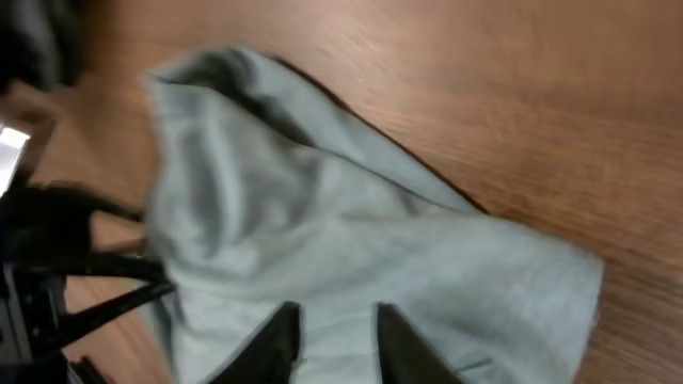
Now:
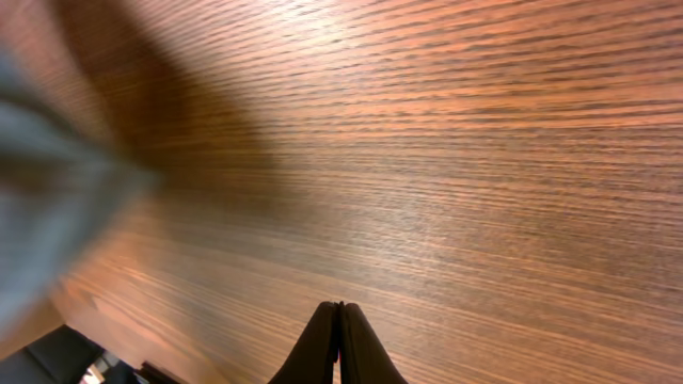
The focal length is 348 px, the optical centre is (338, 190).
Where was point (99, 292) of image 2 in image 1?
hidden
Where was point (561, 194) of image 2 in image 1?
out of view
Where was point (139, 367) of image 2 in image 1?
[74, 359]
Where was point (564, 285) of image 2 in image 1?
out of view
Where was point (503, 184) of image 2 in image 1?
out of view
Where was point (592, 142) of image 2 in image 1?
out of view
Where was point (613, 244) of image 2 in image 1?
out of view
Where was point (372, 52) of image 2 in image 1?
out of view
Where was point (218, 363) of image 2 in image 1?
out of view
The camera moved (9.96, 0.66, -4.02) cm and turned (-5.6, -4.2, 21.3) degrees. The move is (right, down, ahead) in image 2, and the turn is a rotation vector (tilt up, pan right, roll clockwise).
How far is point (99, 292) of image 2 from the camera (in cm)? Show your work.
Same point in image 1: hidden, so can't triangulate
Depth ≈ 47.8 cm
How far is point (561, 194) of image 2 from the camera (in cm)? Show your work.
Same point in image 1: out of view, so can't triangulate
Depth ≈ 11.1 cm
